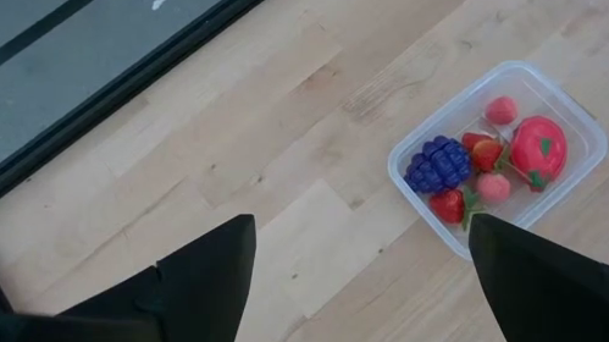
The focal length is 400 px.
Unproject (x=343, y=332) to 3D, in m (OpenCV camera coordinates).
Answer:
(0.036, 0.146, 0.356)

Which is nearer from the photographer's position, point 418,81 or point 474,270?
point 474,270

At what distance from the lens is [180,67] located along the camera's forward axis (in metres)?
0.450

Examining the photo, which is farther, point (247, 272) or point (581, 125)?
point (581, 125)

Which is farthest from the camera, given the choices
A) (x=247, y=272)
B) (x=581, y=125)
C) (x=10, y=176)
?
(x=10, y=176)

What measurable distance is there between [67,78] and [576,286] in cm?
171.6

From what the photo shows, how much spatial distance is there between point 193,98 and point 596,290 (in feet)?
1.391

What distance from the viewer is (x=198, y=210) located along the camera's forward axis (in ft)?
1.324

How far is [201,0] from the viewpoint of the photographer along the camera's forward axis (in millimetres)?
1505

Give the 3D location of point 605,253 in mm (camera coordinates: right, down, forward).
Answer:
(280, 77, 347)

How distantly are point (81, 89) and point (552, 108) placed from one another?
1526 mm

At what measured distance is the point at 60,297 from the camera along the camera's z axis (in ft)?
1.300

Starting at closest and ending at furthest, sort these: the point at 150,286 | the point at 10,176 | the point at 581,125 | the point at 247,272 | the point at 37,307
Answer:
1. the point at 150,286
2. the point at 247,272
3. the point at 581,125
4. the point at 37,307
5. the point at 10,176

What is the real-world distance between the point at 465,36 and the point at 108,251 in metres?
0.437

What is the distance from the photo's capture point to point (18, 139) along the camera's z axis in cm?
143.1

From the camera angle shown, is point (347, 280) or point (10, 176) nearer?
point (347, 280)

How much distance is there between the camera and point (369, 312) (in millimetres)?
358

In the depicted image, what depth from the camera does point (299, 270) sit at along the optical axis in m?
0.376

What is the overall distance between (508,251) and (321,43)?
390 mm

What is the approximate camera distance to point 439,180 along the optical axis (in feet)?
1.127

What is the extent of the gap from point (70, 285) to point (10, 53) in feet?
5.059

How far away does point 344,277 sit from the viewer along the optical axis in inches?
14.54

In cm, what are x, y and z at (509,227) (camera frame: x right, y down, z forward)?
(4.9, 1.4, 9.1)
